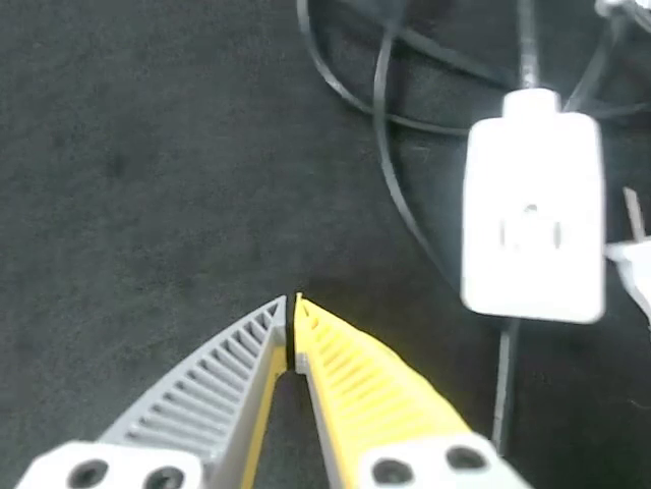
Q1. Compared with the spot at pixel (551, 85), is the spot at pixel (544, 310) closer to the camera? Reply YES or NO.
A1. YES

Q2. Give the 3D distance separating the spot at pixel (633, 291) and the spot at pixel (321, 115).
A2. Approximately 0.098m

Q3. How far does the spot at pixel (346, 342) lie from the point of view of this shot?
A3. Approximately 0.106m

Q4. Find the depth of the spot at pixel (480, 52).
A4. Approximately 0.136m

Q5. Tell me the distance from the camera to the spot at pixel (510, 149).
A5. Approximately 0.118m

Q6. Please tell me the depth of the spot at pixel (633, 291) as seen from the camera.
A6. Approximately 0.124m

